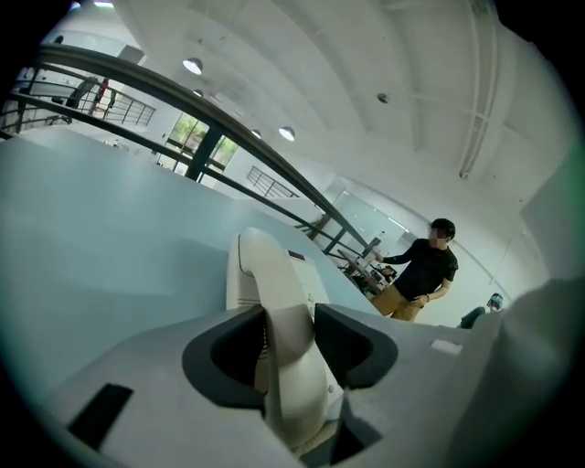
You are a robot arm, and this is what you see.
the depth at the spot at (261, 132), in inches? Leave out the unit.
212.8

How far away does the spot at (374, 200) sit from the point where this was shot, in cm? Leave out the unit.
429.0

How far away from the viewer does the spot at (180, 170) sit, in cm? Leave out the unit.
516.0

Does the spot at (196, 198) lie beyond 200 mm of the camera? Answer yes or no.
Yes

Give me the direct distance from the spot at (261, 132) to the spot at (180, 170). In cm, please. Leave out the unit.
423.1

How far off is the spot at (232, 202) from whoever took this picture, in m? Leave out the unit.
0.521

